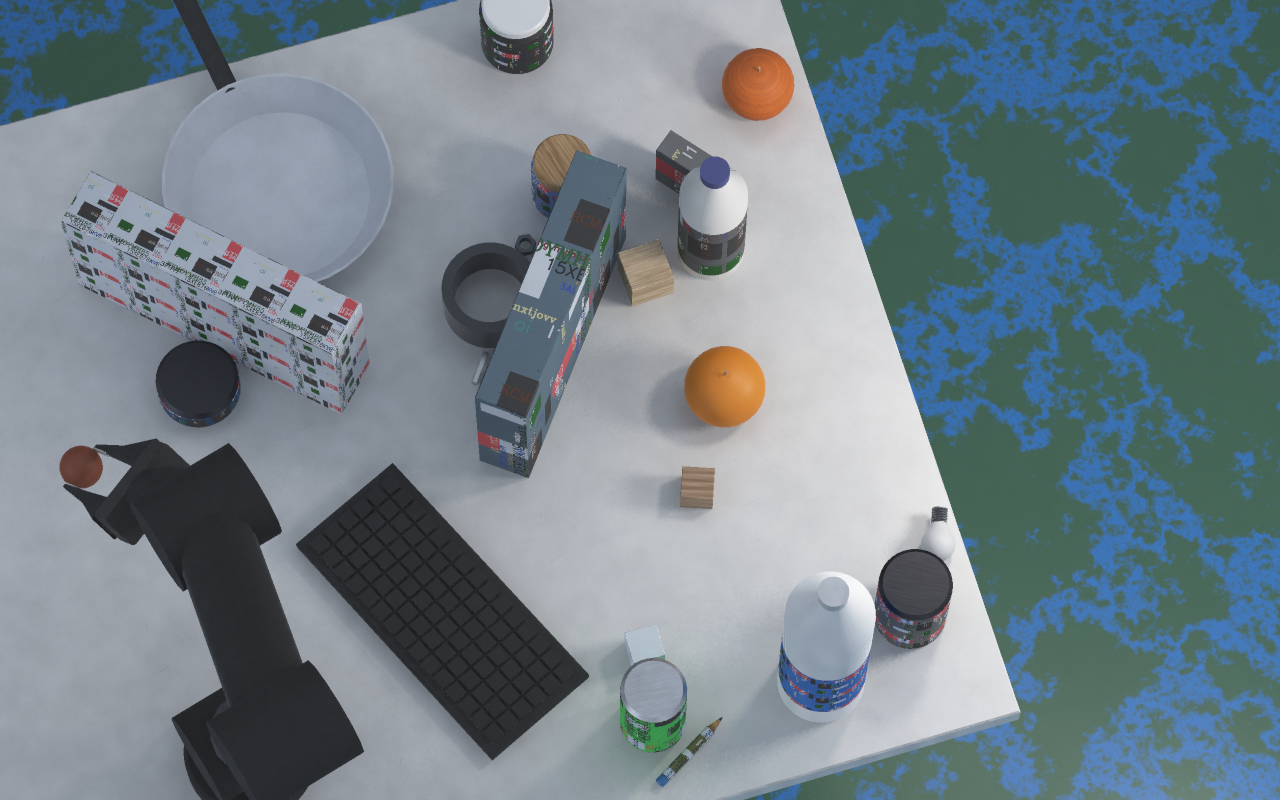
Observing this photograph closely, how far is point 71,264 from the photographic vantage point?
203.92 inches

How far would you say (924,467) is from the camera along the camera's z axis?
5112 millimetres

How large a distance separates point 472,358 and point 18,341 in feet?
1.537

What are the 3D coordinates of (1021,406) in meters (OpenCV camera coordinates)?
(0.445, 0.008, 5.828)

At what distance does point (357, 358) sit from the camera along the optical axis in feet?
16.643

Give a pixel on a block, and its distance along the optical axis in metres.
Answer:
(697, 487), 5.069 metres

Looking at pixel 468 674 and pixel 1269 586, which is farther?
pixel 1269 586

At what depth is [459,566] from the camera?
199.12 inches

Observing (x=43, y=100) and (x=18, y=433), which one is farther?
(x=43, y=100)

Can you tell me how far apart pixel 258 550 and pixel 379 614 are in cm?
37.6

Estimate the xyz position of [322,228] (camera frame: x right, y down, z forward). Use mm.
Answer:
(-330, -178, 5190)

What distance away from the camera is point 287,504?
509.6cm

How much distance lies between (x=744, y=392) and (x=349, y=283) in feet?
1.432

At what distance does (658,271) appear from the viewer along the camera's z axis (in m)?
5.132

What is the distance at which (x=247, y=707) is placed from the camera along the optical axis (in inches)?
178.07

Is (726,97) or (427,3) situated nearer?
(726,97)

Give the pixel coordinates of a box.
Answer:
(551, 314)

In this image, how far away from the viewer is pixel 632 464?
5.112 meters

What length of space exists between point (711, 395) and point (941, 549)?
11.02 inches
